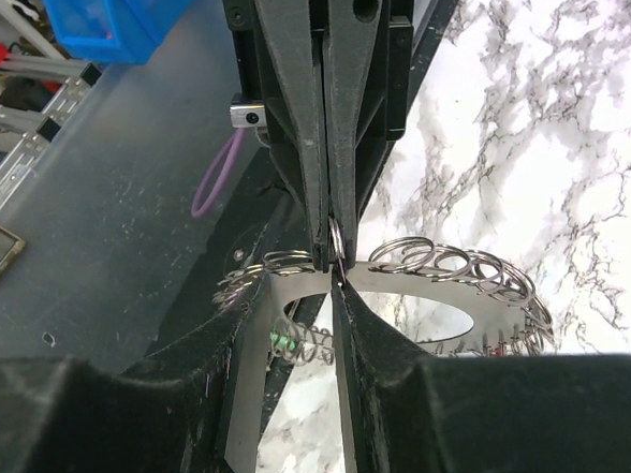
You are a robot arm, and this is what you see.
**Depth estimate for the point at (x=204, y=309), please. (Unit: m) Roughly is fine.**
Roughly 0.43 metres

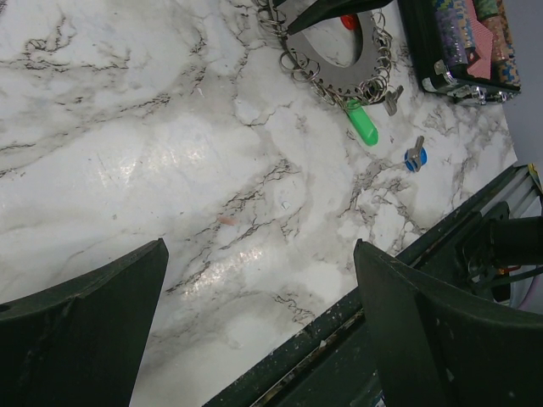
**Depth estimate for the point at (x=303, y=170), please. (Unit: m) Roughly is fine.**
Roughly 0.26 metres

